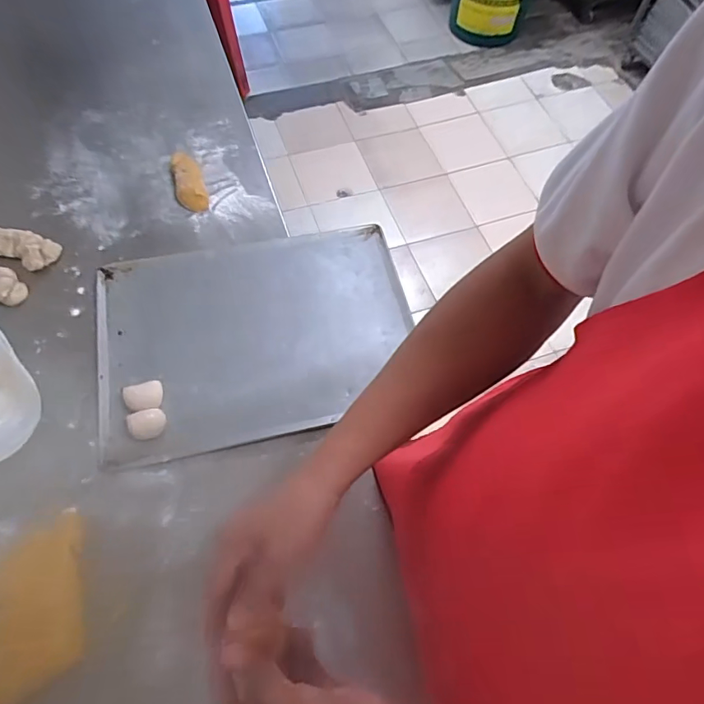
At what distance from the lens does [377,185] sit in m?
2.021

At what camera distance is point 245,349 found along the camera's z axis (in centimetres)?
72.5

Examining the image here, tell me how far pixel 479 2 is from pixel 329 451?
2.702m

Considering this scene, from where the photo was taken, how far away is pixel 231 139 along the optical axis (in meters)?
0.937

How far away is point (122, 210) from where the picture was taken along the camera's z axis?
2.776ft

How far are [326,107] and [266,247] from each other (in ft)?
5.696

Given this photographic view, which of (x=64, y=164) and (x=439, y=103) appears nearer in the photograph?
(x=64, y=164)

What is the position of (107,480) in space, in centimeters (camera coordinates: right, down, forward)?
(-30.9, 16.2, 62.1)

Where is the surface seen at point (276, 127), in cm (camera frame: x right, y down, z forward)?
(-33.4, -99.8, 218.3)

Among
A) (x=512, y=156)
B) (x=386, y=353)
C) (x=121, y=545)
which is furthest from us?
(x=512, y=156)

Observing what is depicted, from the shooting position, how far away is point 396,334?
0.721 meters

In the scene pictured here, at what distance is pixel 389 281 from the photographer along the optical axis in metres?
0.775

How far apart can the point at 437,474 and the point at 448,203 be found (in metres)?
1.777

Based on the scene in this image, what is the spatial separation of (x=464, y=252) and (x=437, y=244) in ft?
0.350

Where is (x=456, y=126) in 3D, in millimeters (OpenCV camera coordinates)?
(471, -1022, 2228)

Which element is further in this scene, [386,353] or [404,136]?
[404,136]

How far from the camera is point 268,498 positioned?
1.302 ft

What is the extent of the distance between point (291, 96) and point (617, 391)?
100.32 inches

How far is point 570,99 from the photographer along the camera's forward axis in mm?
2296

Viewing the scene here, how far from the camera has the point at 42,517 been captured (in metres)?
0.601

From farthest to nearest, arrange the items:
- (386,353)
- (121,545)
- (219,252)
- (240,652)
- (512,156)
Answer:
(512,156), (219,252), (386,353), (121,545), (240,652)

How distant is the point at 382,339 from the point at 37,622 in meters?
0.532

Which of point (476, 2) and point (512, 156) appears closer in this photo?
point (512, 156)
